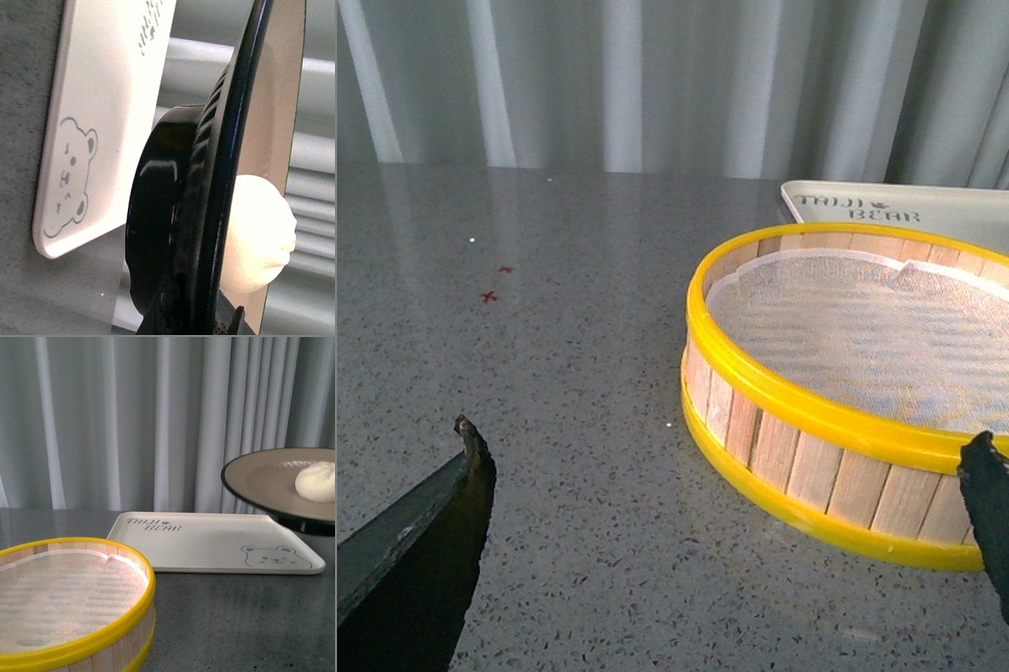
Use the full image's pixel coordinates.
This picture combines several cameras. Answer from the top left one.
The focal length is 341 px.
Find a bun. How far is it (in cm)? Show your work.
Position in the image: (260, 231)
Endpoints: (253, 292), (269, 182)
Apparent size = sqrt((269 - 253)^2 + (292 - 182)^2) = 111 px
Real size ≈ 5.1 cm
Depth = focal length * real size / apparent size = 341 * 5.1 / 111 = 15.7 cm
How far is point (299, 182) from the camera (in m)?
0.510
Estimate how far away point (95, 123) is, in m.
0.359
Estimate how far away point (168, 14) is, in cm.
52.5
